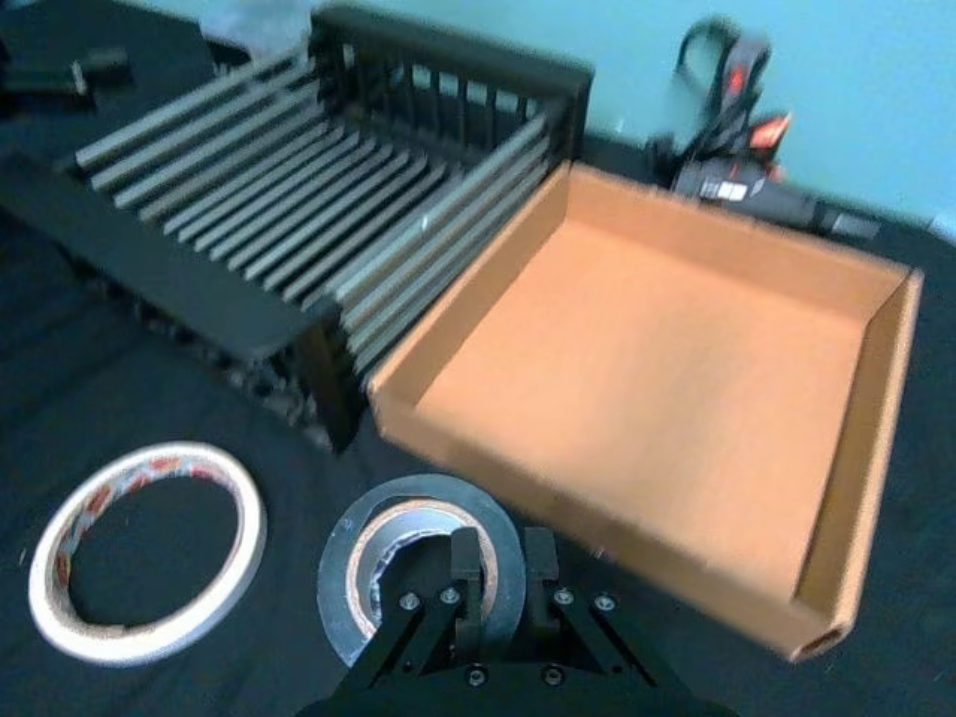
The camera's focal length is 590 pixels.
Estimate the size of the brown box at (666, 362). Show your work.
Actual size ≈ 20.4 cm
Edge pixels: (478, 259), (882, 481)
Size in the image = √((882 − 478)² + (481 − 259)²) = 461 px
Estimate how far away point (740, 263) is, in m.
0.34
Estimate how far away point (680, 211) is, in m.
0.34
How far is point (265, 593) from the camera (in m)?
0.24
